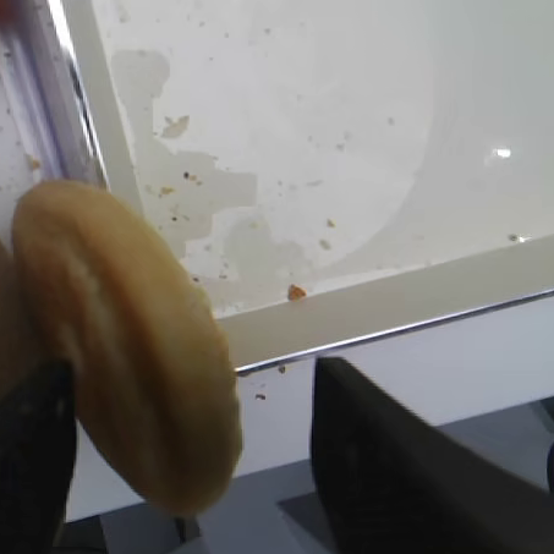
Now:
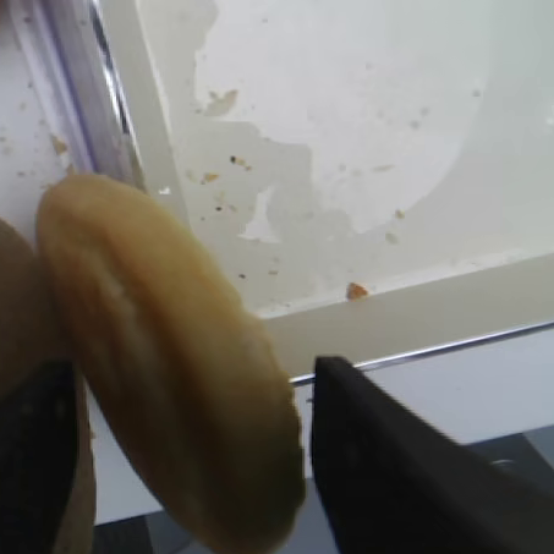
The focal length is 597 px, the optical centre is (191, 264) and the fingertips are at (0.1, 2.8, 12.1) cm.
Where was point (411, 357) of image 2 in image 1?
[342, 346]
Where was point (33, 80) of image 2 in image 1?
[11, 106]
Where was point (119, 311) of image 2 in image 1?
[84, 288]
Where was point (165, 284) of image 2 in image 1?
[123, 259]
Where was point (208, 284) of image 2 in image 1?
[160, 258]
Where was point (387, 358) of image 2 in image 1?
[322, 347]
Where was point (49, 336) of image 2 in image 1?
[24, 336]
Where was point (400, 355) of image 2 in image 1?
[333, 344]
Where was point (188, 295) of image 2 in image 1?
[146, 264]
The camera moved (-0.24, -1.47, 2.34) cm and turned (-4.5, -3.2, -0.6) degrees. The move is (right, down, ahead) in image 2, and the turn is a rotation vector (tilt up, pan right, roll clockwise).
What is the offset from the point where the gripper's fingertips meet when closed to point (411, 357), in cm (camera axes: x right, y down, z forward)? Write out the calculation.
In image 1: (342, 346)
Lens distortion: small
With the camera's turn undone = (342, 346) rotated by (4.5, 3.2, 0.6) degrees = (376, 301)
Parallax in y = 301 - 357 = -56 px
Pixels from centre = 301 - 264 = 37 px
Depth = (focal length * move down - pixels from centre * move ahead) / parallax = (597 * (-1.47) - 37 * 2.34) / (-56) = (-877.59 - 86.58) / (-56) = -964.17 / (-56) = 17.2 cm
Right of the camera = (x - centre x) * depth / focal length = (411 - 191) * 17.2 / 597 = 6.3 cm
Down from the camera = (y - centre y) * depth / focal length = (357 - 264) * 17.2 / 597 = 2.7 cm
From the fingertips = (right, down, depth) - fingertips = (6.3, 2.7, 17.2) - (0.1, 2.8, 12.1) = (6.2, -0.1, 5.1) cm
Is that point where the fingertips would close? no
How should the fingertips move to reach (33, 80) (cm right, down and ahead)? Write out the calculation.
In image 1: (11, 106)
Lens distortion: small
With the camera's turn undone = (11, 106) rotated by (4.5, 3.2, 0.6) degrees = (45, 56)
Parallax in y = 56 - 80 = -24 px
Pixels from centre = 56 - 264 = -208 px
Depth = (focal length * move down - pixels from centre * move ahead) / parallax = (597 * (-1.47) - (-208) * 2.34) / (-24) = (-877.59 - (-486.72)) / (-24) = -390.87 / (-24) = 16.3 cm
Right of the camera = (x - centre x) * depth / focal length = (33 - 191) * 16.3 / 597 = -4.3 cm
Down from the camera = (y - centre y) * depth / focal length = (80 - 264) * 16.3 / 597 = -5.0 cm
From the fingertips = (right, down, depth) - fingertips = (-4.3, -5.0, 16.3) - (0.1, 2.8, 12.1) = (-4.4, -7.8, 4.2) cm
Is that point where the fingertips would close? no
